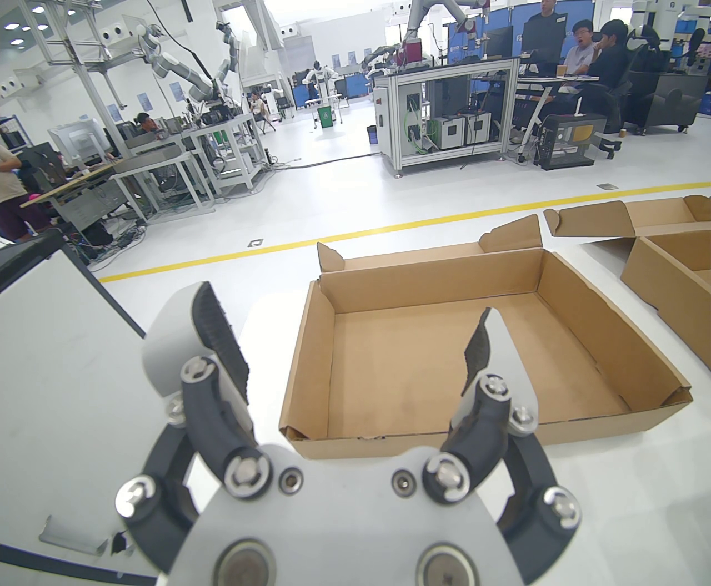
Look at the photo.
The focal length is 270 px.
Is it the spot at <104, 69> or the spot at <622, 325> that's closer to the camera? The spot at <622, 325>
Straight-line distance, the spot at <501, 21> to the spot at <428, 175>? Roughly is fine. About 6 feet
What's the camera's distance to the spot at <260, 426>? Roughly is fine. About 1 foot
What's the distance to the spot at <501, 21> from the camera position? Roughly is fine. About 8 feet
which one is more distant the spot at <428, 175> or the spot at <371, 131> The spot at <371, 131>
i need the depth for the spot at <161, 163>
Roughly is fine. About 10 feet
